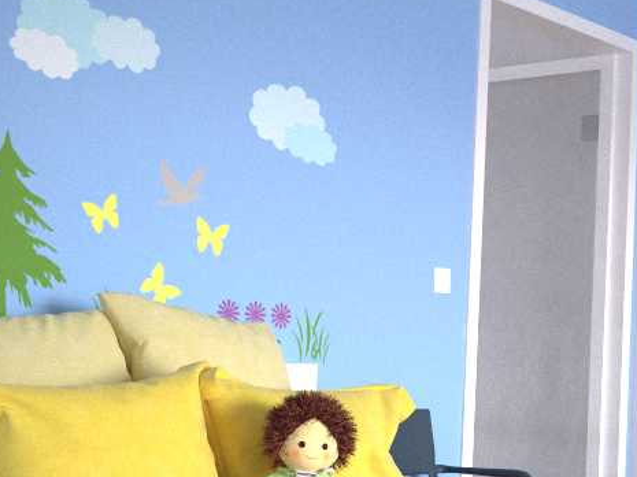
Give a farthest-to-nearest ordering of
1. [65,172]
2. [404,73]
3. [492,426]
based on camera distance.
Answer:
[492,426] → [404,73] → [65,172]

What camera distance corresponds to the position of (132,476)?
2252mm

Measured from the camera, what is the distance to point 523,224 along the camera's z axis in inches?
199

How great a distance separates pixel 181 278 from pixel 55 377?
73 centimetres

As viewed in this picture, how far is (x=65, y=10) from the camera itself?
301 centimetres

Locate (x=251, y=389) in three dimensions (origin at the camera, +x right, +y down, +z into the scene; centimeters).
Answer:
(-14, 33, 261)

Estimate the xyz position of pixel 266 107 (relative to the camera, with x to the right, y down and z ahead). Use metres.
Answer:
(-0.14, -0.37, 3.45)

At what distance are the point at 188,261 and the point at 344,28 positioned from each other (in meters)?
0.92

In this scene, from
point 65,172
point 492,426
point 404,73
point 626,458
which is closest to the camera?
point 65,172

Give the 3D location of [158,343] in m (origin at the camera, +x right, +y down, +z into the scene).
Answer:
(-0.36, 0.24, 2.78)

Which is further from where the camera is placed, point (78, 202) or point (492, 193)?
point (492, 193)

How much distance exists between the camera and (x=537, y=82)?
508 cm

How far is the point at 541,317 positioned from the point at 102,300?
2.56 m

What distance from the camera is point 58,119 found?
298 cm

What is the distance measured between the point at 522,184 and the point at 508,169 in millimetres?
100

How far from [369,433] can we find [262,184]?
990 mm

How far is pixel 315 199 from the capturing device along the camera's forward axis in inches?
141

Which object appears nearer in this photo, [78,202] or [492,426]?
[78,202]

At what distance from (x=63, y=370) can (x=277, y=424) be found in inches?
19.1

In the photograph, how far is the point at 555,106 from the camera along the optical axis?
5.01m

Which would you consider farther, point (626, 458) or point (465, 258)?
point (626, 458)

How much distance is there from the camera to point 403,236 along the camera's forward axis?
384cm

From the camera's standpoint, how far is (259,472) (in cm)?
254
